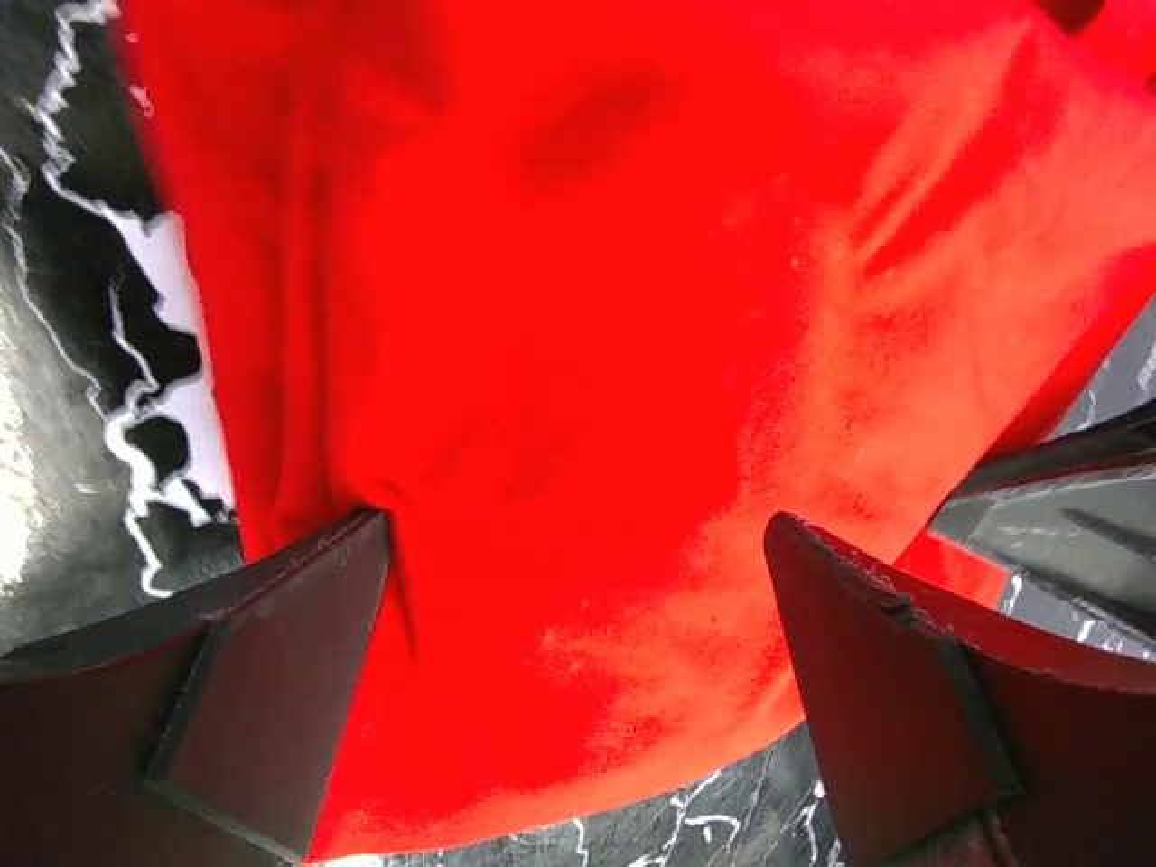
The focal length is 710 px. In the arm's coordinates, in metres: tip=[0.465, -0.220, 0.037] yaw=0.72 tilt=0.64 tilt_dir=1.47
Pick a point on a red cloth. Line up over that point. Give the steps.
Red cloth: pixel (584, 288)
Going straight down, the gripper lands at: (571, 531)
Offset right in the picture ≈ 0.005 m
Offset up in the picture ≈ 0.050 m
Picture right, in the arm's axes = (cos(yaw), sin(yaw)) = (cos(0.72), sin(0.72)) = (0.752, 0.659)
Picture up, in the arm's axes = (-sin(yaw), cos(yaw)) = (-0.659, 0.752)
Move = offset right × picture right + offset up × picture up = 0.005 × (0.752, 0.659) + 0.050 × (-0.659, 0.752) = (-0.029, 0.041) m
New position = tip + move = (0.465, -0.220) + (-0.029, 0.041) = (0.436, -0.179) m
Distance to move = √((-0.029)² + 0.041²) = 0.050 m
Lined up before the move (within 0.02 m)? 0.050 ≥ 0.02, so no
